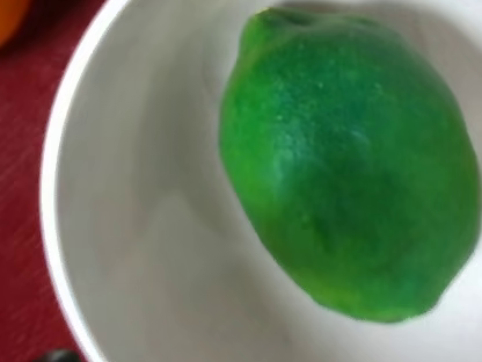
| the fruit - width (meters) | 0.061 |
